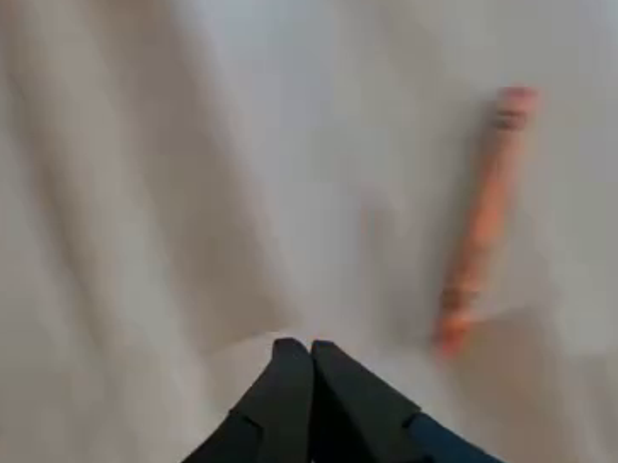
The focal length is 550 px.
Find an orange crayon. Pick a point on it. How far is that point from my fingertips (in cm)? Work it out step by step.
Where the fingertips would meet: at (316, 364), depth ≈ 10.9 cm
Orange crayon: at (518, 99), depth ≈ 18.4 cm
Forward = object depth - fingertip depth = 18.4 - 10.9 = 7.5 cm
Right of the fingertips ≈ 7.5 cm
Down from the fingertips ≈ -7.6 cm
Total distance = √(forward² + right² + down²) = √(7.5² + 7.5² + (-7.6)²) = 13.0 cm
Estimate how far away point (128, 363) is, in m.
0.22
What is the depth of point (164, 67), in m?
0.21
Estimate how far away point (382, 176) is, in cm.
19.5
